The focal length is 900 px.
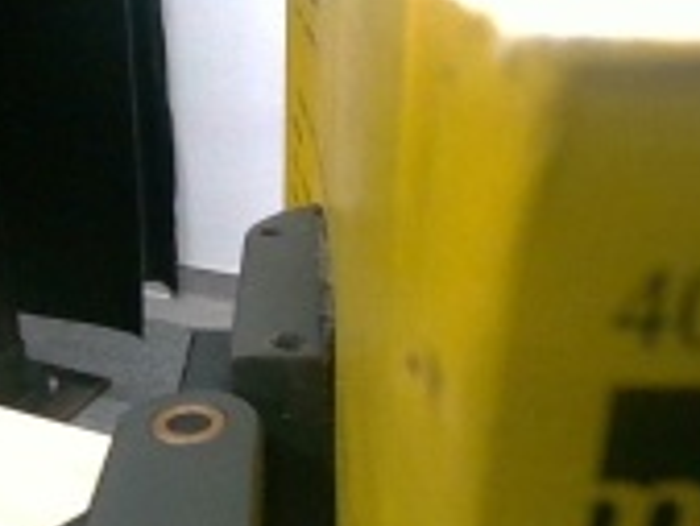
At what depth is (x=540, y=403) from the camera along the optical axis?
0.041 metres

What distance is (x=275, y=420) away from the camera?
0.085 metres

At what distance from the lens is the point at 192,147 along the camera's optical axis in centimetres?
205.4

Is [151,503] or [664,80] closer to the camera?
[664,80]

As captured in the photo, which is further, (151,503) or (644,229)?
(151,503)

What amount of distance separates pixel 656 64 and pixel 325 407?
56mm

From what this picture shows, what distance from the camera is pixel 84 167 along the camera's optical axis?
4.975 ft

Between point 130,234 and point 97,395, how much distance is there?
0.433 metres

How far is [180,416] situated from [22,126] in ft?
5.161

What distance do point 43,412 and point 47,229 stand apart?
1.215 feet

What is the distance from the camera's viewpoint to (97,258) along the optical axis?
1.574 m

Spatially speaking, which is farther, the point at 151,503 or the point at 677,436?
the point at 151,503

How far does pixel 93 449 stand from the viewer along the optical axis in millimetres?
577

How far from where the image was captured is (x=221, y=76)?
196.2 cm

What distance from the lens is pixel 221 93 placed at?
197.5 centimetres

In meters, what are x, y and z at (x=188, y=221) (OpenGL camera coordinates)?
(-0.385, 0.100, -2.132)

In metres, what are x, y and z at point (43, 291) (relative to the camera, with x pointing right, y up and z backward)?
(-0.565, -0.053, -1.641)

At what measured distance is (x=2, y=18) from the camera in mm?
1467

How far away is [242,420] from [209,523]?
0.013 m

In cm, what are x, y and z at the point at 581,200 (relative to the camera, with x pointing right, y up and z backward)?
(1.0, 0.3, -3.7)
